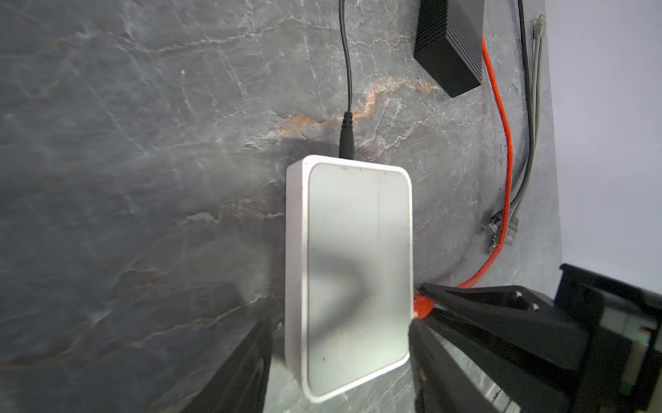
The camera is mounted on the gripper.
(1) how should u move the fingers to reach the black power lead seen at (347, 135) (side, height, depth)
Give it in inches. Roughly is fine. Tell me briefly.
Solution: Should be 0 inches right, 2 inches up and 3 inches forward.
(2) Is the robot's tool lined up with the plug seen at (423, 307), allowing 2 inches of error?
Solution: no
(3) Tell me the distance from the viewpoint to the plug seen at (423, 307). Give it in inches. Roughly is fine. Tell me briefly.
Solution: Estimated at 6 inches.
